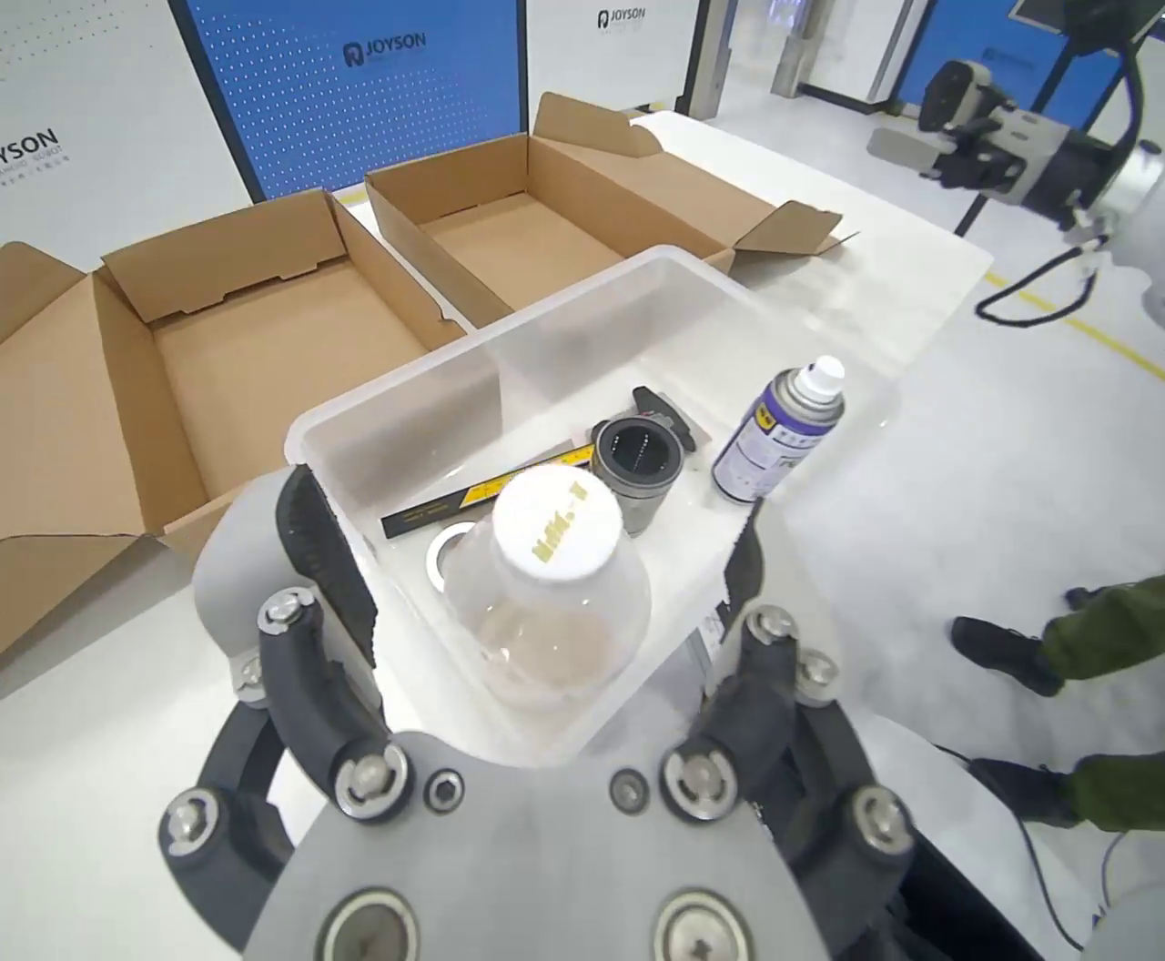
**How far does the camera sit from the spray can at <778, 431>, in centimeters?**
25.1 cm

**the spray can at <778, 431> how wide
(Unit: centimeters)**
4.5 cm

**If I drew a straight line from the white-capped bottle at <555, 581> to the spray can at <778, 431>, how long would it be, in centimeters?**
21.4 cm

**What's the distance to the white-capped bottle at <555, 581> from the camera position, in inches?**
3.5 in

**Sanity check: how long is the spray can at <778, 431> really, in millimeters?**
113 mm

